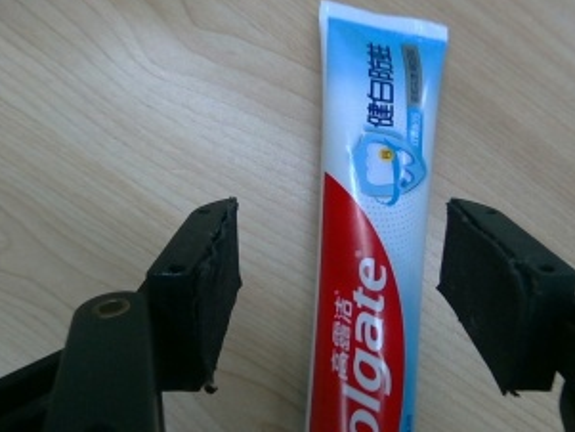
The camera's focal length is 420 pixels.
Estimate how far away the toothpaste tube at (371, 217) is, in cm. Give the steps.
Real size ~ 3.9 cm
Opposite edges: (321, 216), (424, 219)
Apparent size = sqrt((424 - 321)**2 + (219 - 216)**2) = 103 px
Depth = focal length * real size / apparent size = 420 * 3.9 / 103 = 15.9 cm
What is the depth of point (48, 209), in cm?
16.4
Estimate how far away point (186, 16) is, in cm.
18.1
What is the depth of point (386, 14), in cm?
19.0
